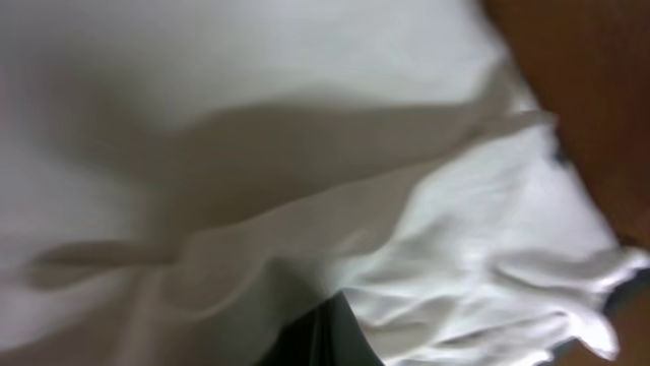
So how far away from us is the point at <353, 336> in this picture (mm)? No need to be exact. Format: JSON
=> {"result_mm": 64}
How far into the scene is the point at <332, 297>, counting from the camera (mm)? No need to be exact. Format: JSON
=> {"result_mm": 83}
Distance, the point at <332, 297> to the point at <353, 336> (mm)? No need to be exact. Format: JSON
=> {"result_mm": 19}
